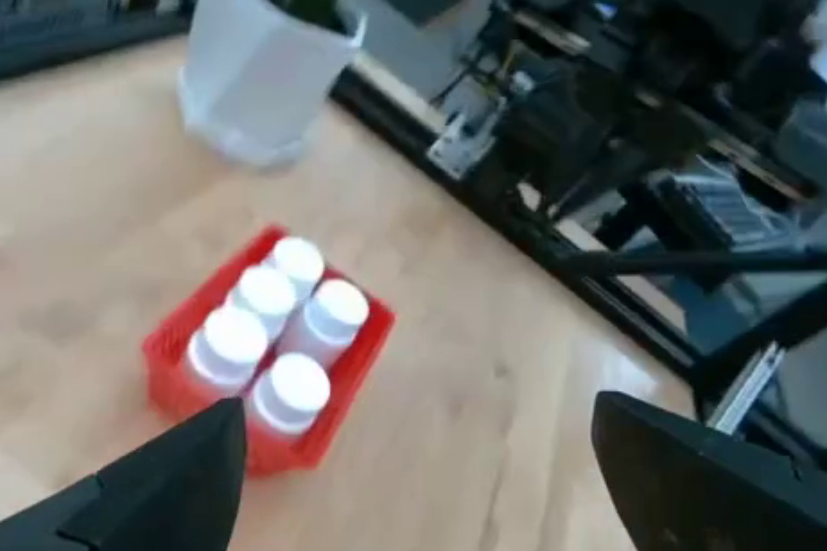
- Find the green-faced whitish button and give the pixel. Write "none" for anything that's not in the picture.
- none
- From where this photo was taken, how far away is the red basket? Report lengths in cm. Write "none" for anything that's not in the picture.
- 30.5cm
